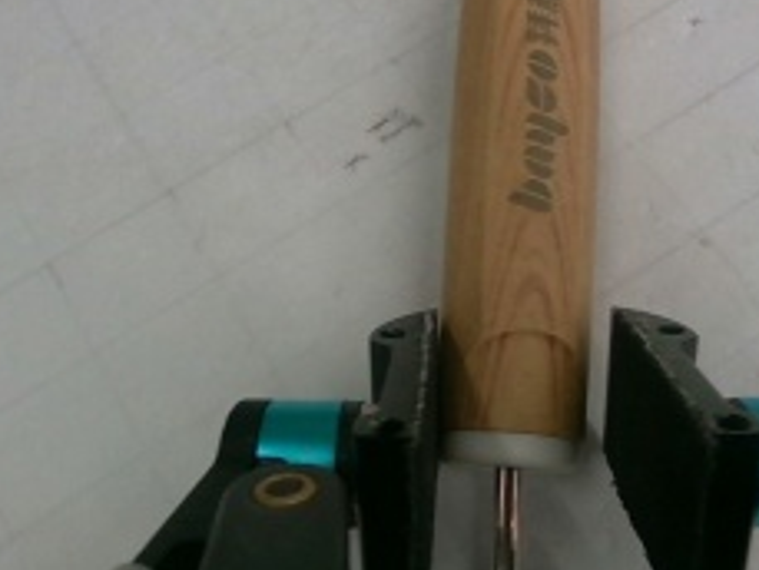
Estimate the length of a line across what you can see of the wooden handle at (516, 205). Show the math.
True size ≈ 1.8 cm
Opposite edges: (454, 202), (593, 209)
Size in pixels = √((593 - 454)² + (209 - 202)²) = 139 px
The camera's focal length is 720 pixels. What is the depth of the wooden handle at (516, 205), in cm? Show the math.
Distance from the camera = focal length × true size / size in pixels = 720 × 1.8 / 139 = 9.3 cm
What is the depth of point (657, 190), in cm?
11.9
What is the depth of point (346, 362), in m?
0.11
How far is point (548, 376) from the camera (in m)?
0.09
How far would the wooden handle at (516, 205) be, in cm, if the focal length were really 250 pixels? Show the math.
Distance from the camera = focal length × true size / size in pixels = 250 × 1.8 / 139 = 3.2 cm
